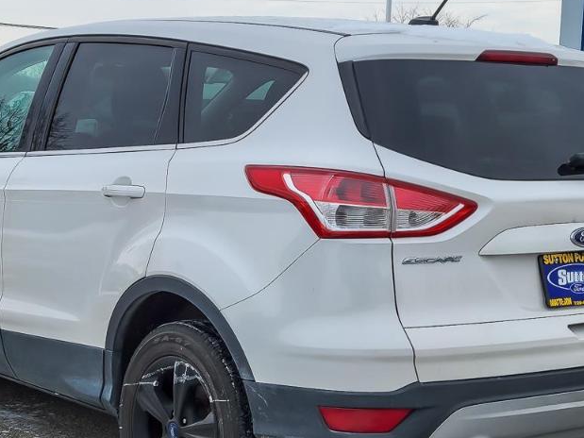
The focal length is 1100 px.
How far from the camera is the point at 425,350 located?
314cm

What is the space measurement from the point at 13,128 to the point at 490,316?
89.6 inches

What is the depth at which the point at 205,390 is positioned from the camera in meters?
3.50

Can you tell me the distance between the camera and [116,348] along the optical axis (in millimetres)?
3861

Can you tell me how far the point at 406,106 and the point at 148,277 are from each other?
1031 millimetres

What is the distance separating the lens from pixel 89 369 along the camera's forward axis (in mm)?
3985

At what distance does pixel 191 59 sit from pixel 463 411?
158cm

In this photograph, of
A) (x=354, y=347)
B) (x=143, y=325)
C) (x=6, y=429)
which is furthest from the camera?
(x=6, y=429)

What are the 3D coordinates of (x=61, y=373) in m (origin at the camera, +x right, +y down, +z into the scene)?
(-0.87, 0.58, 4.12)

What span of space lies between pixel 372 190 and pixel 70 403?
272cm

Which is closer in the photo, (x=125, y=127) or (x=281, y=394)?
(x=281, y=394)

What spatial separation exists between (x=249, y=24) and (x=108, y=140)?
69 centimetres

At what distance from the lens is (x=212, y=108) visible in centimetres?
373

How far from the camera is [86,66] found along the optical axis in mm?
4332

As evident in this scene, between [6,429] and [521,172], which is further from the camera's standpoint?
[6,429]

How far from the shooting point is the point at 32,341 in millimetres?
4236

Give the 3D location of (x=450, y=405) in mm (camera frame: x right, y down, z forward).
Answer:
(457, 538, 3183)

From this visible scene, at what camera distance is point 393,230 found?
10.4 feet

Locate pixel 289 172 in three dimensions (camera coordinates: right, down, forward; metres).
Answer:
(-0.01, -0.14, 3.31)

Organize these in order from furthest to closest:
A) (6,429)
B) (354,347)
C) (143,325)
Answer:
(6,429) → (143,325) → (354,347)

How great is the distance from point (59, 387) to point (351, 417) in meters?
1.42

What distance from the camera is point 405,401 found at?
3.16m

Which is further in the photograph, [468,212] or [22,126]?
[22,126]
